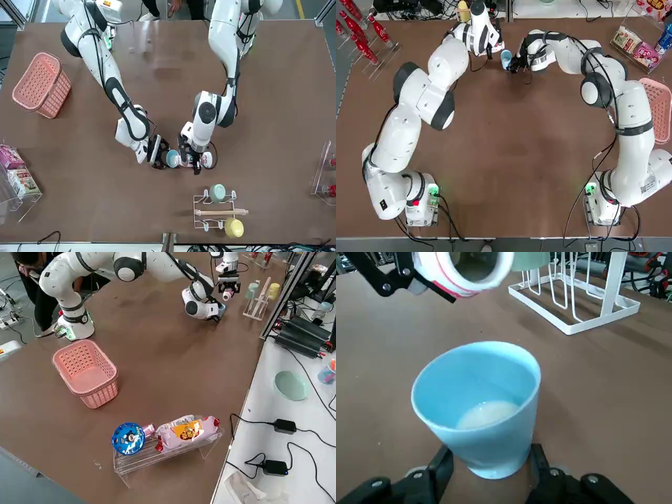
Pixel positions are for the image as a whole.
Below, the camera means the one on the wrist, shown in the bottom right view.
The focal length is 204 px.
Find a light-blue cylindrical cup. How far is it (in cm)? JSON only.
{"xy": [480, 403], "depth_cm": 17.8}
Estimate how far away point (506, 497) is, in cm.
14.7
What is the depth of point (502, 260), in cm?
16.0
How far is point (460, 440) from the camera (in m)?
0.104
